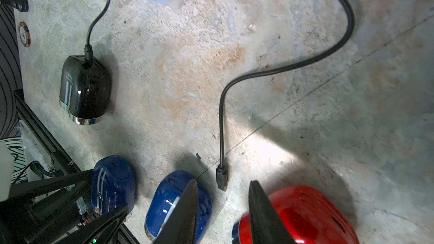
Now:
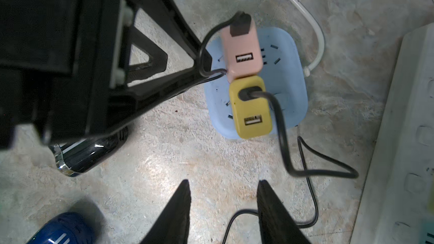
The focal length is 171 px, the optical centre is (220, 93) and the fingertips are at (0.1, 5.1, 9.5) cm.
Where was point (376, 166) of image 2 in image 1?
out of view
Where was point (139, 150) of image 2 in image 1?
[122, 82]
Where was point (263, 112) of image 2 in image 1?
out of view
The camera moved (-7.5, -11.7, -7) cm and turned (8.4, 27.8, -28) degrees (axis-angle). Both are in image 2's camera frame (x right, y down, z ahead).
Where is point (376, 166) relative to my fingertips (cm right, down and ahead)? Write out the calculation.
Same point in image 1: out of view, so can't triangulate
Depth by eye ≈ 16.8 cm
Right of the camera ≈ 15.4 cm
Down from the camera ≈ 6.7 cm
Offset = (right, down, depth) − fingertips = (15.4, 6.7, 16.8) − (0.1, 5.1, 9.5) = (15.3, 1.6, 7.3) cm
Between the fingers? no
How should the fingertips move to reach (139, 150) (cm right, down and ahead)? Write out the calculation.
Same point in image 1: (122, 82)
Lens distortion: small
Without the rotation = (122, 82) rotated by (-8.4, -27.8, 28) degrees = (-13, 12)
Disparity in x = -13 − 139 = -152 px
Pixels from centre = -13 − 220 = -233 px
Depth = (focal length × move right − pixels from centre × move ahead) ÷ disparity = (171 × (-7.5) − (-233) × (-7)) ÷ (-152) = (-1282.5 − 1631) ÷ (-152) = -2913.5 ÷ (-152) = 19.2 cm
Right of the camera ≈ -9.1 cm
Down from the camera ≈ 5.9 cm
Offset = (right, down, depth) − fingertips = (-9.1, 5.9, 19.2) − (0.1, 5.1, 9.5) = (-9.2, 0.8, 9.7) cm
Between the fingers? no
